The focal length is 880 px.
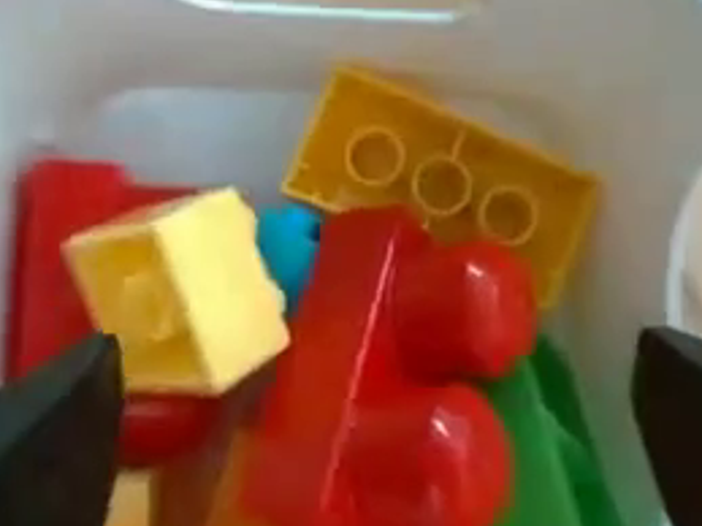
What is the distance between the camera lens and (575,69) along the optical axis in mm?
182

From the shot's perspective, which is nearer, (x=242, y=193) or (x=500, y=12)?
(x=500, y=12)

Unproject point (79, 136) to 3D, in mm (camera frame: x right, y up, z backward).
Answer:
(-65, 30, -208)

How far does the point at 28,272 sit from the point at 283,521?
0.242 ft

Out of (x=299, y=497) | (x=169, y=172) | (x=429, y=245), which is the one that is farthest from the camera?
(x=169, y=172)

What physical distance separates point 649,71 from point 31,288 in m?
0.128

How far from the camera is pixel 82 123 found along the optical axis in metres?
0.207

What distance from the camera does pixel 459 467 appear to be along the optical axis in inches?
5.57

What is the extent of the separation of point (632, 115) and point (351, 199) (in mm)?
59

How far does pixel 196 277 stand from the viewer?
0.150 meters

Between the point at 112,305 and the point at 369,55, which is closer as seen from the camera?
the point at 112,305

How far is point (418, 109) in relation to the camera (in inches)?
7.37

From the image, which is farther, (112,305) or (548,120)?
(548,120)

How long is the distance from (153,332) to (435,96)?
89 mm

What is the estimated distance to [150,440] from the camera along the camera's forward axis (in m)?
0.166

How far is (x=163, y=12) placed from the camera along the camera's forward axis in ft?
0.575

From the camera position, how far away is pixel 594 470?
0.542 ft

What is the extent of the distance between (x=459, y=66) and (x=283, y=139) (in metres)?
0.046

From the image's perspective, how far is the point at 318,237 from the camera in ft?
0.564

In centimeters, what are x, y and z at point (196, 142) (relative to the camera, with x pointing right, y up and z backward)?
(-3.7, 2.9, -21.1)

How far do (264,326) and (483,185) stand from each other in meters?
0.059

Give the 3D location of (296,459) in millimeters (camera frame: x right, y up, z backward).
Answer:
(-9, -33, -150)

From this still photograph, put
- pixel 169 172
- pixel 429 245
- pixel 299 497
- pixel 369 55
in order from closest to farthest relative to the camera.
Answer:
pixel 299 497, pixel 429 245, pixel 369 55, pixel 169 172
